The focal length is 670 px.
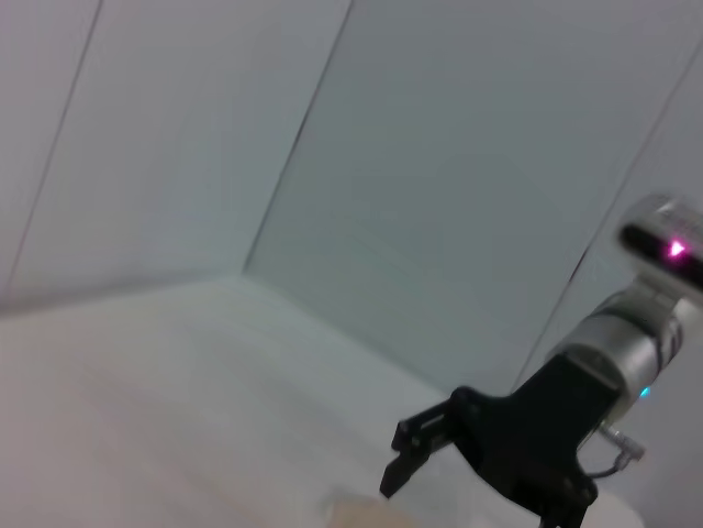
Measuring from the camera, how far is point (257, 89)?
74.2 centimetres

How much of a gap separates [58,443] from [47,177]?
210mm

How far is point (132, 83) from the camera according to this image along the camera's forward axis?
22.31 inches

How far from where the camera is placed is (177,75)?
61.2cm

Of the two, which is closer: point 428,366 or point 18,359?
point 18,359

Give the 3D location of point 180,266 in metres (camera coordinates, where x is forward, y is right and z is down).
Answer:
(0.780, -0.190, 0.000)

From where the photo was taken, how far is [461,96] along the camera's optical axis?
0.811 meters

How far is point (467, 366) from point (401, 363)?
0.281ft

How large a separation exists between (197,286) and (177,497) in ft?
1.344

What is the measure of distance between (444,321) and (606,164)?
0.266 meters

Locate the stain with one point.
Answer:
[354, 510]

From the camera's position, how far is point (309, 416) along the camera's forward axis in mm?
665

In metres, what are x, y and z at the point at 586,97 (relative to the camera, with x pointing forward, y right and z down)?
(0.771, 0.276, -0.194)

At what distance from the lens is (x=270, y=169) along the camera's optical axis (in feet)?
2.820

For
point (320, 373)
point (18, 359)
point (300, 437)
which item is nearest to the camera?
point (18, 359)

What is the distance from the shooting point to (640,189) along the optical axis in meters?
0.772

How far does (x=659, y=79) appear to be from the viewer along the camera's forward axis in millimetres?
751

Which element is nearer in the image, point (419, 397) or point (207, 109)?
point (207, 109)
